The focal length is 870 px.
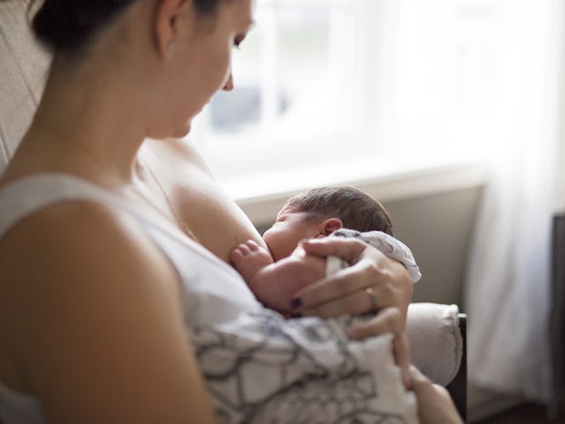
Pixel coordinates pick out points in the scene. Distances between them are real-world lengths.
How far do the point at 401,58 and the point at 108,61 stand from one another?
192 cm

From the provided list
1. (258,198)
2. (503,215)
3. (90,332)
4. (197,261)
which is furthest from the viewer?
(503,215)

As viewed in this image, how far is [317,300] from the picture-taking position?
1101mm

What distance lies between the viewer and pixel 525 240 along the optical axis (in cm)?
264

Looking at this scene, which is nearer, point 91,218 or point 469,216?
point 91,218

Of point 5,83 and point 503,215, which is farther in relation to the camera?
point 503,215

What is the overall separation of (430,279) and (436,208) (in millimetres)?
220

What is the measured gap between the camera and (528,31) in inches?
99.7

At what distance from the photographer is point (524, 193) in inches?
104

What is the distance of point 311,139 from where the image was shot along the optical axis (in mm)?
2766

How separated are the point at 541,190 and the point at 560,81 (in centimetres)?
32

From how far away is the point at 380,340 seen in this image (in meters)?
1.04

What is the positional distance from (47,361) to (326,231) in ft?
2.10

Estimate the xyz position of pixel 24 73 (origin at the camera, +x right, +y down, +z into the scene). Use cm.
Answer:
(-36, -20, 123)

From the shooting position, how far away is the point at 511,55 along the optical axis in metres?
2.58

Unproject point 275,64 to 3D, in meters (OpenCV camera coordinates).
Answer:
(-0.02, -0.45, 2.68)

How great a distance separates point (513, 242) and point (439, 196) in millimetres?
267

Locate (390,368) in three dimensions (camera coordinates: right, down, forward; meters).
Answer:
(0.13, 0.19, 1.04)

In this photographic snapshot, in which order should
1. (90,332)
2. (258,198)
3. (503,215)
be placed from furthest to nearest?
(503,215) → (258,198) → (90,332)

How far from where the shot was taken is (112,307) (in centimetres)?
84

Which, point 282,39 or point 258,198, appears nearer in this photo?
point 258,198

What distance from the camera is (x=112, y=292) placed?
85 cm

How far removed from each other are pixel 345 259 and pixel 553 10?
1.58m
